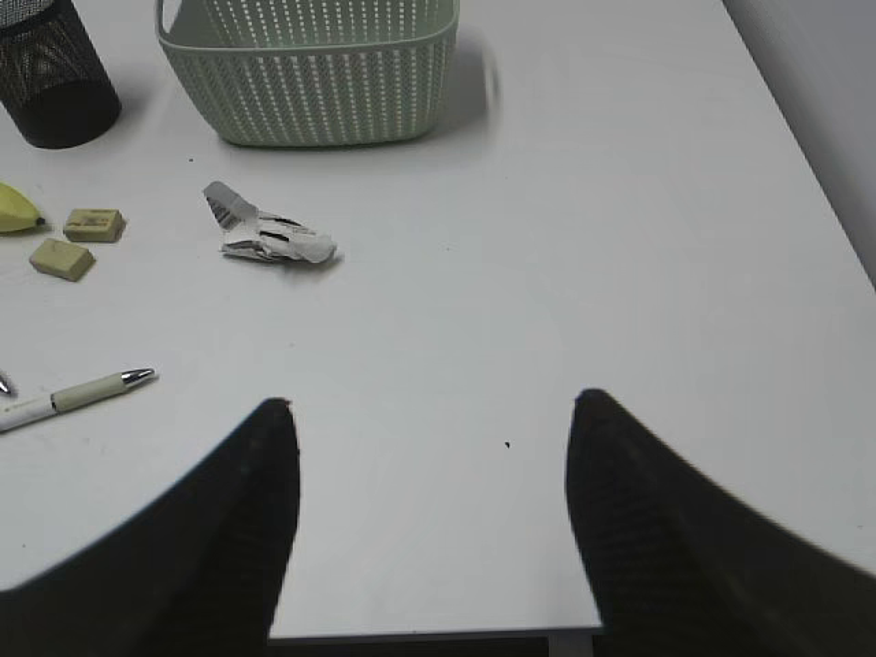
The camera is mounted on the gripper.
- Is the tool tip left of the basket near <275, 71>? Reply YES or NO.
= NO
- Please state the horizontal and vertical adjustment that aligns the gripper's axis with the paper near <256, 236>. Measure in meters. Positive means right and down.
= [-0.110, 0.069]
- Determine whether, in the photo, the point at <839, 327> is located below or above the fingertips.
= above
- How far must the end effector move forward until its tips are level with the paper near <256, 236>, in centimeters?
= 32.2
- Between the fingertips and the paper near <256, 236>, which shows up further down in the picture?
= the fingertips
